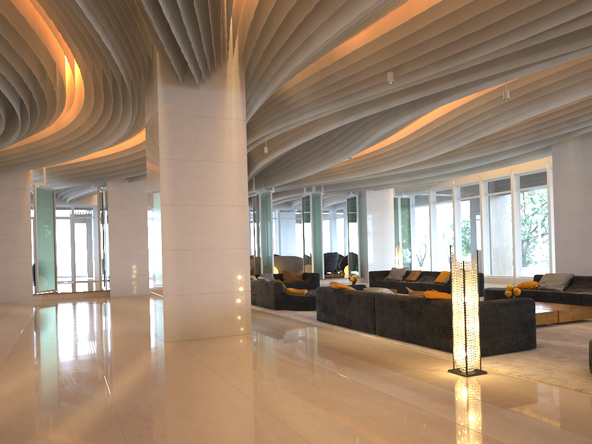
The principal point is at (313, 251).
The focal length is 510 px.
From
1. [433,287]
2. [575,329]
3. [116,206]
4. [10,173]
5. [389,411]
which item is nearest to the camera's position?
[389,411]

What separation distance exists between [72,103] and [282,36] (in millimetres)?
5178

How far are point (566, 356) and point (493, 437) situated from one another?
2.66 metres

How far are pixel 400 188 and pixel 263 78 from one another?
13936mm

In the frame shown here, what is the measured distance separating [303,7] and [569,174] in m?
8.64

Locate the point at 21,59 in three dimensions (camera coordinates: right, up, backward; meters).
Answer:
(-3.99, 2.62, -7.01)

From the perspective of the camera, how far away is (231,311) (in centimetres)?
738

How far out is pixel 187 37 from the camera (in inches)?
244

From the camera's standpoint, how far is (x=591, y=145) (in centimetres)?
1119

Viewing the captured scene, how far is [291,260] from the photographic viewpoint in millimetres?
21118

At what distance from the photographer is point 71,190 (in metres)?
18.5

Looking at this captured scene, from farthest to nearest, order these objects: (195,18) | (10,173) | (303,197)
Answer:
(303,197), (10,173), (195,18)

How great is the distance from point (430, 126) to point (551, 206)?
5839mm

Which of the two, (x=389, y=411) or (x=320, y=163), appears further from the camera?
(x=320, y=163)

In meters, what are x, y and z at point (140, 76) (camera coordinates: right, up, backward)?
(-2.60, 2.64, -7.70)

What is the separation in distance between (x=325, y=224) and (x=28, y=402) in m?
23.6

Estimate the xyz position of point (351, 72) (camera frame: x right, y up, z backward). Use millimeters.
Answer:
(555, 2613, -7482)

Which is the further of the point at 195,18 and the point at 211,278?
the point at 211,278

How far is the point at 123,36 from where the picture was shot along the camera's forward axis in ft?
19.8

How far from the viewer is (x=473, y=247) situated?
1823 centimetres

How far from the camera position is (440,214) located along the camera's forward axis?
65.0 ft

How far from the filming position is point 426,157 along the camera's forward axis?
13.2 metres

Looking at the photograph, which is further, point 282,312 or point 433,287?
point 433,287
